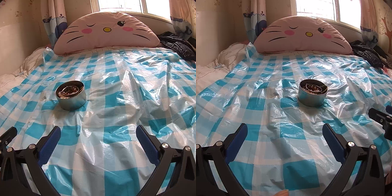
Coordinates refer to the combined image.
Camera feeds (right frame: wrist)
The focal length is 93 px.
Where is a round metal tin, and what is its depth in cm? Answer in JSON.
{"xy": [313, 96], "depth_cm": 26.4}
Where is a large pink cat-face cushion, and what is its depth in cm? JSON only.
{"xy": [300, 36], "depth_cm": 75.4}
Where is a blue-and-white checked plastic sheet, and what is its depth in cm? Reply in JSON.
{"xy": [261, 108], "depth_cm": 28.2}
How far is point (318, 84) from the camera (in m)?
0.33
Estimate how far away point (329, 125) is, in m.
0.10
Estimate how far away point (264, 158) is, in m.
0.15
